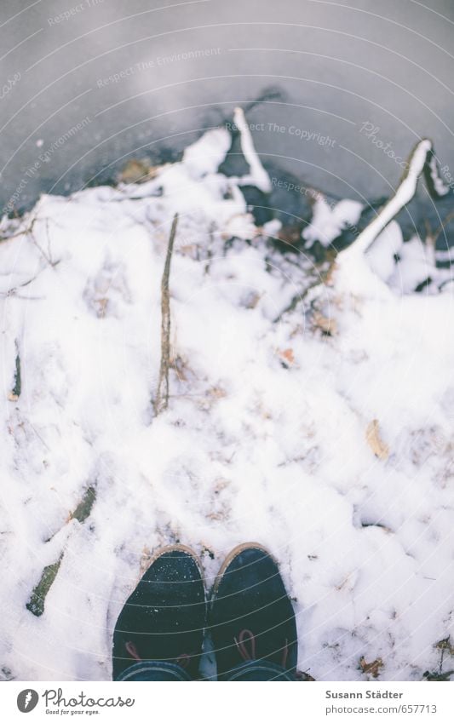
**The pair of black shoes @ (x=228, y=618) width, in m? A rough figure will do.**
0.20 meters

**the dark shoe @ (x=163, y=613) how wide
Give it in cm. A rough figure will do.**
9 centimeters

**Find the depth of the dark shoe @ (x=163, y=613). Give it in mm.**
576 millimeters

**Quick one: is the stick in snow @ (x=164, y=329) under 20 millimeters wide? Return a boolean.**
true

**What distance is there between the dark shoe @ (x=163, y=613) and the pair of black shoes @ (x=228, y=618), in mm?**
74 millimeters

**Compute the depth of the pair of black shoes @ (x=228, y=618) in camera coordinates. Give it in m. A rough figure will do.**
0.58 meters

